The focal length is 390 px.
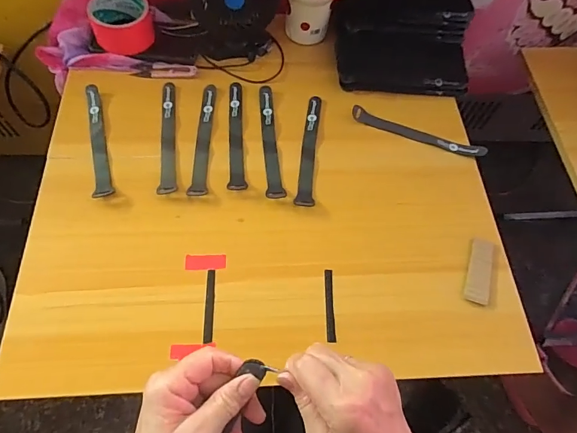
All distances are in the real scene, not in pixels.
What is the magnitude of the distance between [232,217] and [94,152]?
8.61 inches

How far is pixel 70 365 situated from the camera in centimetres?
42.3

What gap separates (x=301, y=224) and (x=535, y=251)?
1.014 metres

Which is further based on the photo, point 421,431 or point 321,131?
point 421,431

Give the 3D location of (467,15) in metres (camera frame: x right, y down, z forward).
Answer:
(0.276, -0.312, 0.619)

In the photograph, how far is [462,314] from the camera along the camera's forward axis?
1.578 feet

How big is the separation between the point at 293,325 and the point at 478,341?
220 mm

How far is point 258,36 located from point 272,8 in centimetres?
4.8

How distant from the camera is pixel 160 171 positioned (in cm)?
52.9

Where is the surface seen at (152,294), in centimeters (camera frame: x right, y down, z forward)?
(-16.0, 9.2, 46.1)

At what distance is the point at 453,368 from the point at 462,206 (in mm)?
205

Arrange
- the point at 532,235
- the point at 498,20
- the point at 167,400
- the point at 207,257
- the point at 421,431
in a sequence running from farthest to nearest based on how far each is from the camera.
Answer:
the point at 532,235, the point at 421,431, the point at 498,20, the point at 207,257, the point at 167,400

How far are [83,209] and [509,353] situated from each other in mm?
538

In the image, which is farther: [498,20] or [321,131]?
[498,20]

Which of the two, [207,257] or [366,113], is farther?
[366,113]

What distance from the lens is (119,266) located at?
46.7cm

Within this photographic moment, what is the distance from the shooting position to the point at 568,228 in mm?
1112

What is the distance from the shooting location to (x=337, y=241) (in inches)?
19.62

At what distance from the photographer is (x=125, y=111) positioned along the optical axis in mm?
571

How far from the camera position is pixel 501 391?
3.200ft

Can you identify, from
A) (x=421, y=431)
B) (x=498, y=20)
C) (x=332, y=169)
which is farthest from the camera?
(x=421, y=431)

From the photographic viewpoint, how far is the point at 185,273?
0.471 meters

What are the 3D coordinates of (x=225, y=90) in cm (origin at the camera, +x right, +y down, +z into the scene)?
(-9.7, -19.1, 59.6)
